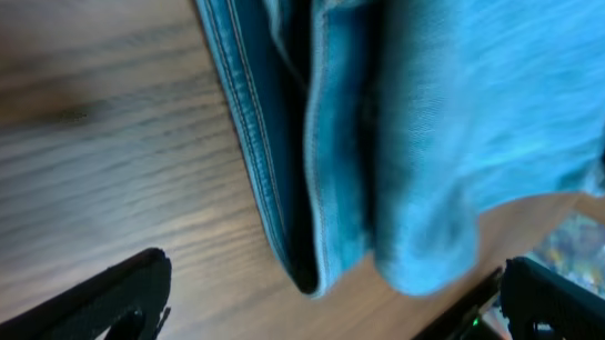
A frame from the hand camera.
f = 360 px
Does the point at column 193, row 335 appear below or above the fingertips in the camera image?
Below
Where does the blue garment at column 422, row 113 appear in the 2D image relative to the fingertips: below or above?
Above
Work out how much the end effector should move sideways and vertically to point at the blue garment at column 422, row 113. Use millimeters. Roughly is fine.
Right by 29 mm / up by 27 mm
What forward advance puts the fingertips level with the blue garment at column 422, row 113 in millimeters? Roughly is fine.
42 mm
